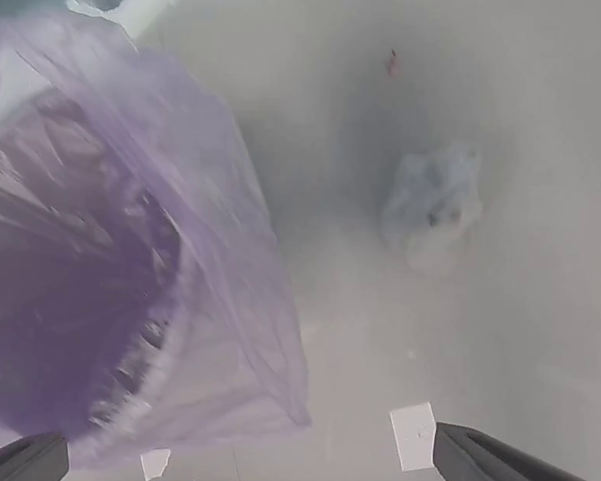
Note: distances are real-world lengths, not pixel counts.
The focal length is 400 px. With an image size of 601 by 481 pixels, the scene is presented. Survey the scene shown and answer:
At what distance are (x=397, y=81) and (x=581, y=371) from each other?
34.7 cm

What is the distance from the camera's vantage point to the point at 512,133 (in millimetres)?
389

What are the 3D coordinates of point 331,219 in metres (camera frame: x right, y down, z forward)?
(0.033, -0.021, 0.419)

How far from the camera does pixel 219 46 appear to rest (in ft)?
1.531

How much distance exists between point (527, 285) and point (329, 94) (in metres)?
0.283

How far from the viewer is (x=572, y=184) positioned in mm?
370

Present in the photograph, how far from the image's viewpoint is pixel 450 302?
1.231 ft

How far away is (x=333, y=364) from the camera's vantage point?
1.265 feet

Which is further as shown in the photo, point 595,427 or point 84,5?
point 84,5

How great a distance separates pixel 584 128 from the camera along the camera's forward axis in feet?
1.228

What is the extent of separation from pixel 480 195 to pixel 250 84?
0.279 metres

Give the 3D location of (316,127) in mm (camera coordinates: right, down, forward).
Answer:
(18, -123, 434)

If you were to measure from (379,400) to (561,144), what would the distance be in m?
0.315

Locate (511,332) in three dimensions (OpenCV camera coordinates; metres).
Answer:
(0.201, 0.085, 0.359)

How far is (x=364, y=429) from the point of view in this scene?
14.30 inches

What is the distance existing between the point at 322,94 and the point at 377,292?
0.728ft

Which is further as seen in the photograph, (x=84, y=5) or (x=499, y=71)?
(x=84, y=5)

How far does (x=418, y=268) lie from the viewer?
388 mm

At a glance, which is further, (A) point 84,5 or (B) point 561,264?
(A) point 84,5

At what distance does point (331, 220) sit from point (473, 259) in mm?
146

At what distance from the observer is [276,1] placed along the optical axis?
460 mm
